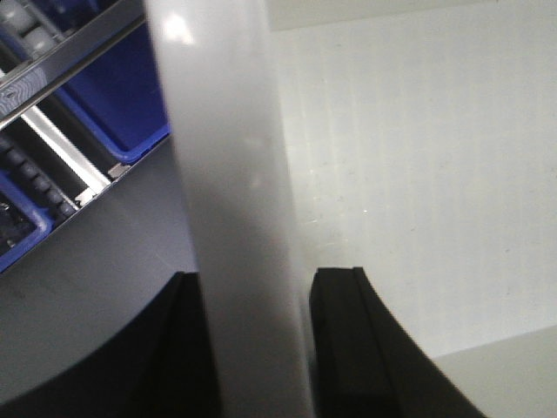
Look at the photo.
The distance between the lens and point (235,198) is 0.070 m.
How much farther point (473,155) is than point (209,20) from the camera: 0.239 m.
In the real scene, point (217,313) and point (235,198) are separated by 0.020 m, point to point.
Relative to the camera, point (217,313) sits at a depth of 0.073 m.
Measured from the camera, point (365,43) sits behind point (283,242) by 0.209 m.
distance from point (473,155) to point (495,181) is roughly 0.026 m
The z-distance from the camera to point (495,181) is 0.307 m.
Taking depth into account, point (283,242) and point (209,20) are 0.037 m apart.
